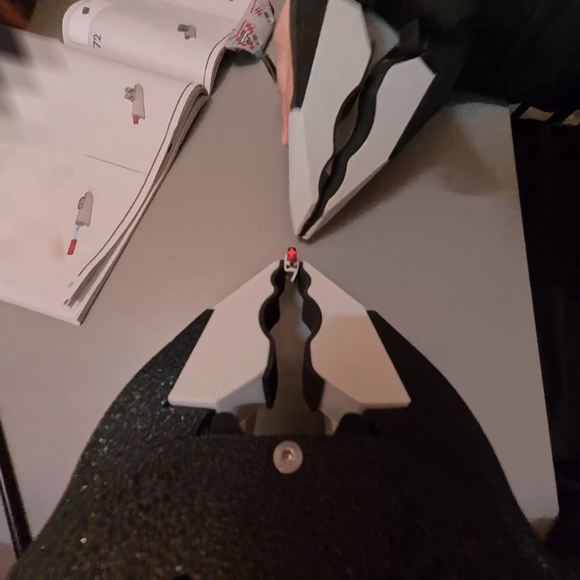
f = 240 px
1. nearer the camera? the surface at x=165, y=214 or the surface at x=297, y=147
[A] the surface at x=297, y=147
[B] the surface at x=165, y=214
A
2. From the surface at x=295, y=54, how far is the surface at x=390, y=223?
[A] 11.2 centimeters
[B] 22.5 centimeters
A
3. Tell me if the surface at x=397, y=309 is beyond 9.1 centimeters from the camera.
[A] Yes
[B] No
A
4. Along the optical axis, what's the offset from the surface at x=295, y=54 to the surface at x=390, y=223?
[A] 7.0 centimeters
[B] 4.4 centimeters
A
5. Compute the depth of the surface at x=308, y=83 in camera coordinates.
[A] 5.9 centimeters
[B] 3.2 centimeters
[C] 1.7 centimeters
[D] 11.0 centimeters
D
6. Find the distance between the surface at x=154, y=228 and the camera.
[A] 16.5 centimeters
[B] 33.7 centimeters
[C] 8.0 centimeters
A
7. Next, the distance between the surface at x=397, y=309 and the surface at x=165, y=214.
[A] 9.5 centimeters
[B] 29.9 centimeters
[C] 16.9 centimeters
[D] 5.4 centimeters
C
